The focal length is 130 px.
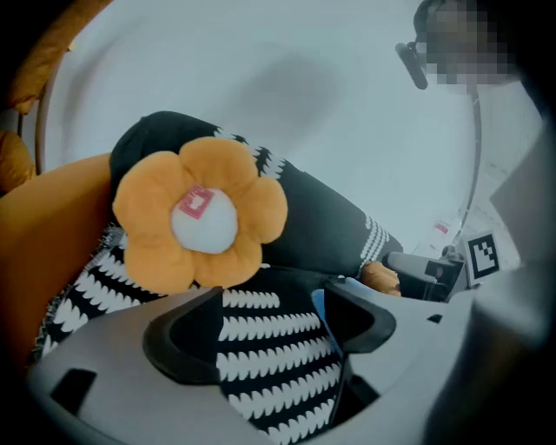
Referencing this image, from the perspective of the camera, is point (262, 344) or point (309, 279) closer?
point (262, 344)

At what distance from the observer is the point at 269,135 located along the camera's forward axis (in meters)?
0.297

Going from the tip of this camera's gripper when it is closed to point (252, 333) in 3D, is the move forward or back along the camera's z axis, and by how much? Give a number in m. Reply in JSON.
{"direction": "forward", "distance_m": 0.081}

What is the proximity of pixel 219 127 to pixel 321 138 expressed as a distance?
27.1 centimetres

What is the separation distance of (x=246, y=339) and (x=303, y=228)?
289 mm

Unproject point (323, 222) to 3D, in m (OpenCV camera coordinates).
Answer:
(0.144, 0.001, 0.382)

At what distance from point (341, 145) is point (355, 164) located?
92mm

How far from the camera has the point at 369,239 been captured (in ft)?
1.637

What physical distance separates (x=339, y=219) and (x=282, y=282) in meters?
0.264

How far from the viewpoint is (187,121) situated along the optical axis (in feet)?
0.687

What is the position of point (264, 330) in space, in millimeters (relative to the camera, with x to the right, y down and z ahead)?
(-21, 200, 202)

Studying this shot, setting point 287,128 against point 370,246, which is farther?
point 370,246

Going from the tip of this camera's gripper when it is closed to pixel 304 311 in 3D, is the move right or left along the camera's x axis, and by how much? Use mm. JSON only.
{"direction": "right", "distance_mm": 60}

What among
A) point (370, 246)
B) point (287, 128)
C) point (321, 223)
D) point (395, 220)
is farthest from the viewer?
point (395, 220)

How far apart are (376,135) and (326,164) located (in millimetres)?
242

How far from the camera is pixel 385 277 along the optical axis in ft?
1.289

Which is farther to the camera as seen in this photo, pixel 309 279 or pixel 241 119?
pixel 309 279

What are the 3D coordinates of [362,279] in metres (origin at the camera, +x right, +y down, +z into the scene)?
(0.387, 0.254, 0.498)

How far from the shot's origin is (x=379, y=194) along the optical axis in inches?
19.18

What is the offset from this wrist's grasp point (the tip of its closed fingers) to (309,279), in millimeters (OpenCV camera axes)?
(103, 134, 296)

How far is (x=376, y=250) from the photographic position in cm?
55.2

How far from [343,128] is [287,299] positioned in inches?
19.80

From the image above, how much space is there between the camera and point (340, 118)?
30.3 centimetres

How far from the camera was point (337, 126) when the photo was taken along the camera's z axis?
1.033ft

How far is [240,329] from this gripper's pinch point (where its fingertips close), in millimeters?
171

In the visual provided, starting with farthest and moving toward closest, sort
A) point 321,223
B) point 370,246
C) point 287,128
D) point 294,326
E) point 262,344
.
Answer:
1. point 370,246
2. point 321,223
3. point 287,128
4. point 294,326
5. point 262,344

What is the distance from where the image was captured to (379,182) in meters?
0.456
